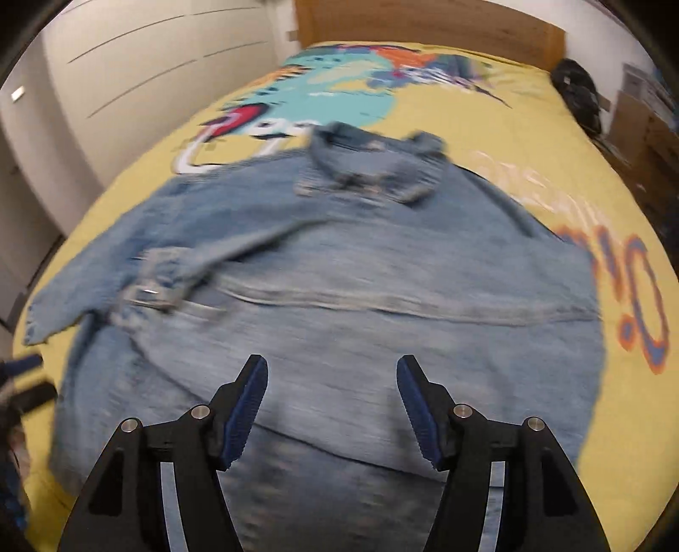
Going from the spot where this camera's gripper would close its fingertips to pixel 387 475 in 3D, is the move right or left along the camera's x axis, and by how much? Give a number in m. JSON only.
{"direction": "right", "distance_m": 0.029}

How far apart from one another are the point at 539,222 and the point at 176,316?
14.66 inches

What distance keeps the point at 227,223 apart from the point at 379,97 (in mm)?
481

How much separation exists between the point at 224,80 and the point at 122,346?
152.4cm

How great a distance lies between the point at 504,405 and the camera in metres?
0.13

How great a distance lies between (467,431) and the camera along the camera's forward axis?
6.3cm

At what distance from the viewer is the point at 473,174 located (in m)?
0.25

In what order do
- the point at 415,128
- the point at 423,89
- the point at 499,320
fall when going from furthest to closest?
the point at 423,89
the point at 415,128
the point at 499,320

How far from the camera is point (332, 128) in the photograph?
0.30 meters

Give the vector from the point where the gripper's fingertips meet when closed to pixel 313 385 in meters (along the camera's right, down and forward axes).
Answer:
(-0.014, 0.023, 0.027)

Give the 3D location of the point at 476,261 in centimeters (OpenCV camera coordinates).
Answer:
(11.8, -2.4, 19.4)

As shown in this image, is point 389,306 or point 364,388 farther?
point 389,306

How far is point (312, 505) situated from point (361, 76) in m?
0.98

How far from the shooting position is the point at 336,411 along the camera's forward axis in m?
0.15

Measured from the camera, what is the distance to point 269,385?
159 millimetres

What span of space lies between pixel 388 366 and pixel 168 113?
4.450ft

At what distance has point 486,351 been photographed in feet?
0.50

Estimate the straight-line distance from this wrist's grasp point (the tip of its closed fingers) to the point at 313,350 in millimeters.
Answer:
42

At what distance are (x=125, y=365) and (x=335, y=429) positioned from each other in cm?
19.6

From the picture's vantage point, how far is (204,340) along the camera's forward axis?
181 millimetres

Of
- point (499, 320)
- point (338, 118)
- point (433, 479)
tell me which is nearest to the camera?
point (433, 479)

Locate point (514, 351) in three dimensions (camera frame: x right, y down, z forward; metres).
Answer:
(0.125, 0.042, 0.148)

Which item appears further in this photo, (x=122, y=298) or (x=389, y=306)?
(x=122, y=298)

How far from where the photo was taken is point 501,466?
0.11 metres

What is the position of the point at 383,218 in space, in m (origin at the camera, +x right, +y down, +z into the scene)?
(0.043, -0.064, 0.224)

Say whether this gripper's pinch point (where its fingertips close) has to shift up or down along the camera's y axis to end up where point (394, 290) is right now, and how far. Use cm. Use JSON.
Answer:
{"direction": "up", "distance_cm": 3.7}

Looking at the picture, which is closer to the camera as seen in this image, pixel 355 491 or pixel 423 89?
pixel 355 491
